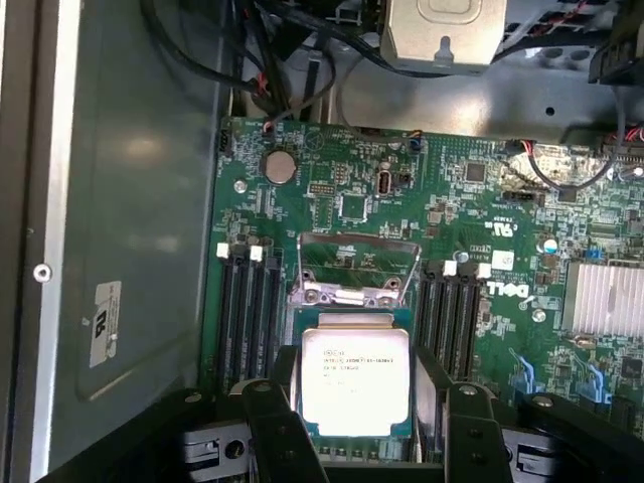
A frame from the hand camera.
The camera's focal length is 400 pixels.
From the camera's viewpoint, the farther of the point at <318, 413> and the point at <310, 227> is the point at <310, 227>.
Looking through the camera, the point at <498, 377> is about 0.248 m away.
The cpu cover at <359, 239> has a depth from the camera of 0.249 m.
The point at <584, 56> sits 0.248 m from the camera.
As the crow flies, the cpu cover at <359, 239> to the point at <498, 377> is 0.124 m.
